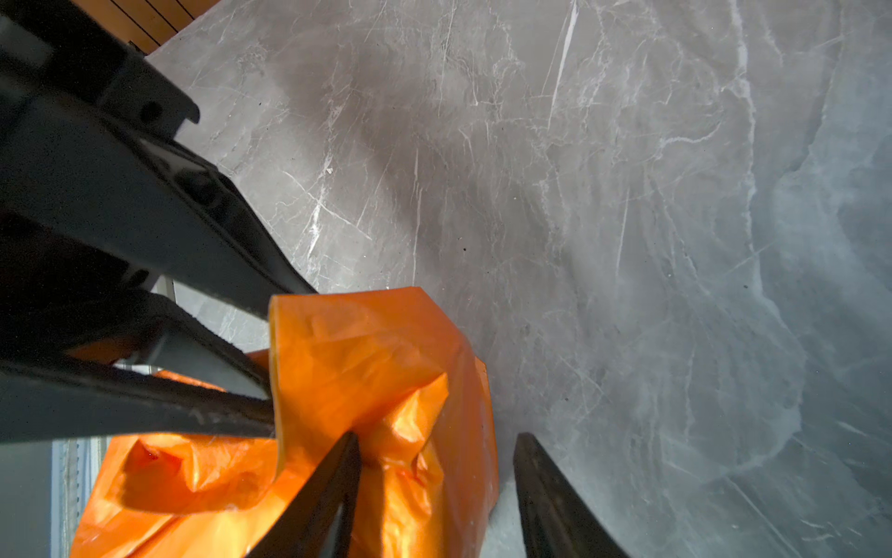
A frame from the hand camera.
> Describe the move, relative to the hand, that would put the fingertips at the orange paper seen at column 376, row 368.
About 0.019 m to the left, 0.021 m up and 0.010 m forward.
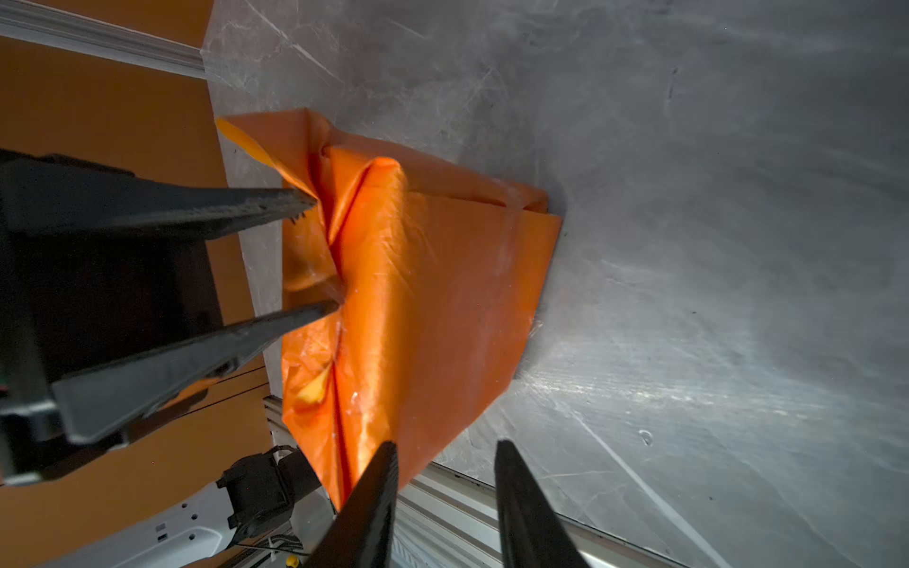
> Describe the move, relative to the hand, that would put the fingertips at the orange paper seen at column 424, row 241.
About 0.009 m to the left, 0.046 m up and 0.050 m forward.
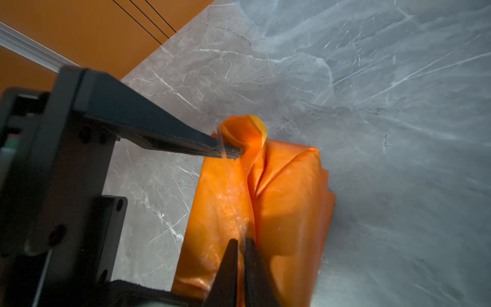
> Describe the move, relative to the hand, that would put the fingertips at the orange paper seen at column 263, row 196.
About 0.013 m to the right, 0.022 m up and 0.014 m forward.
